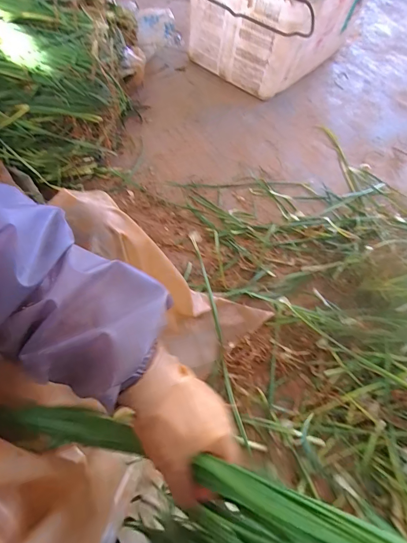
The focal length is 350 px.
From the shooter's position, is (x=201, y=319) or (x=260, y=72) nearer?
(x=201, y=319)

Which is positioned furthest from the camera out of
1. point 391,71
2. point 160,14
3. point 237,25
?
point 391,71

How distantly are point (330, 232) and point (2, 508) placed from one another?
0.870 m

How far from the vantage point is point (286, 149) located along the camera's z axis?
3.637 ft

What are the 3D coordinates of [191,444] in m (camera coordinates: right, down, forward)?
(-0.012, 0.136, 0.292)

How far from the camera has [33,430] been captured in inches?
13.00

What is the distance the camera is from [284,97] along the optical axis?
1218mm

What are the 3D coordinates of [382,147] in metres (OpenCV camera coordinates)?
(0.583, -0.416, 1.177)

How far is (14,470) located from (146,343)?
0.430 feet

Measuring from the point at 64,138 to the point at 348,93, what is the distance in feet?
3.514

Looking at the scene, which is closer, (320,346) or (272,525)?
(272,525)

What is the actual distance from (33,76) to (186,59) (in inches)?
29.50

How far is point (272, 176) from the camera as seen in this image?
1.049 meters

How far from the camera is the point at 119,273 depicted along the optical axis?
11.22 inches

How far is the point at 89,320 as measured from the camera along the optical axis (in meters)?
0.274

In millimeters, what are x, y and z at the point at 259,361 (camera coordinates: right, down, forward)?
(109, 180, 757)

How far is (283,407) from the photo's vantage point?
726 millimetres

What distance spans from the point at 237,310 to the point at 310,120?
0.776 metres

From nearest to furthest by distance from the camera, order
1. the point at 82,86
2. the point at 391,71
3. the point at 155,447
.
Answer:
the point at 155,447, the point at 82,86, the point at 391,71

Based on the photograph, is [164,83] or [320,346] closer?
[320,346]

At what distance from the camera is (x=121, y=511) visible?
44.1 centimetres

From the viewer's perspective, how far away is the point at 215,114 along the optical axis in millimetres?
1151

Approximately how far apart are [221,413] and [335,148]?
1062mm
